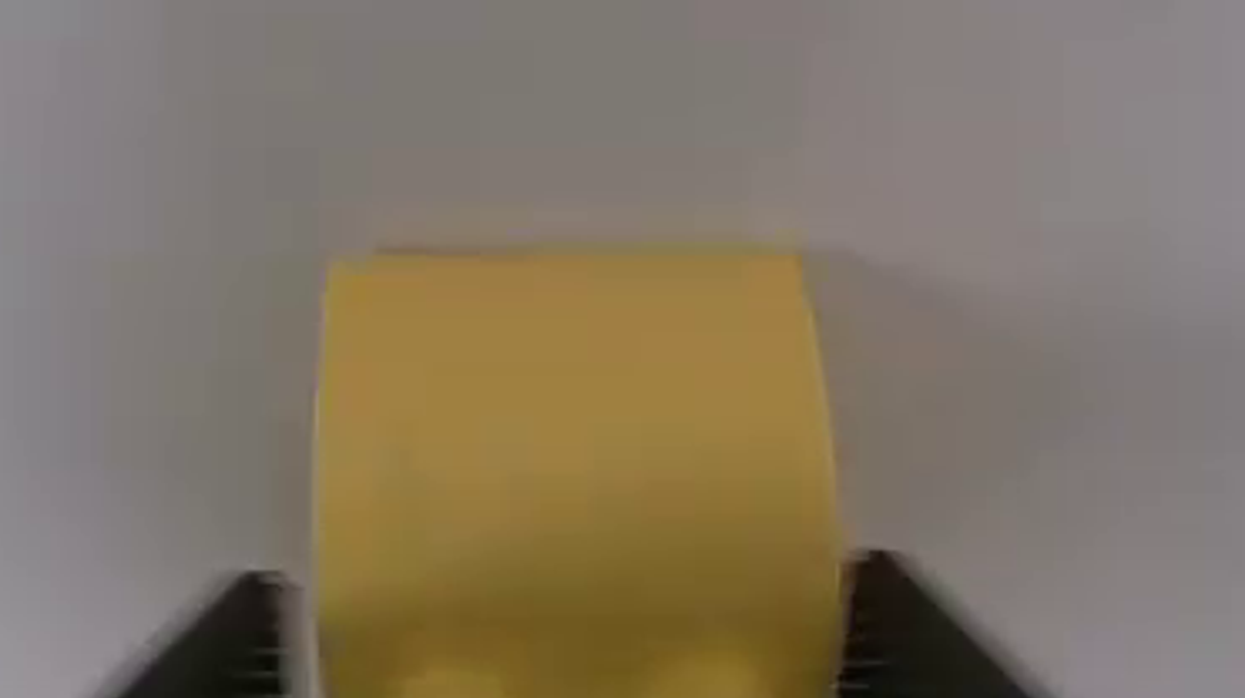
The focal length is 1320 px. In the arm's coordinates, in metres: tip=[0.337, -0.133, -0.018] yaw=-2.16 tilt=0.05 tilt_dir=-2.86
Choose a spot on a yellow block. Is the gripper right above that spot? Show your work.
Yellow block: pixel (575, 431)
Spot straight below the gripper: (569, 635)
Offset right in the image ≈ 0.001 m
Offset up in the image ≈ 0.024 m
Image right, in the arm's axes = (cos(yaw), sin(yaw)) = (cos(-2.16), sin(-2.16)) = (-0.556, -0.831)
Image up, in the arm's axes = (-sin(yaw), cos(yaw)) = (0.831, -0.556)
Move = offset right * image right + offset up * image up = 0.001 * (-0.556, -0.831) + 0.024 * (0.831, -0.556) = (0.019, -0.014) m
New position = tip + move = (0.337, -0.133) + (0.019, -0.014) = (0.356, -0.147) m
Distance to move = sqrt(0.019^2 + (-0.014)^2) = 0.024 m
Lined up (within 0.02 m)? 0.024 >= 0.02, so no
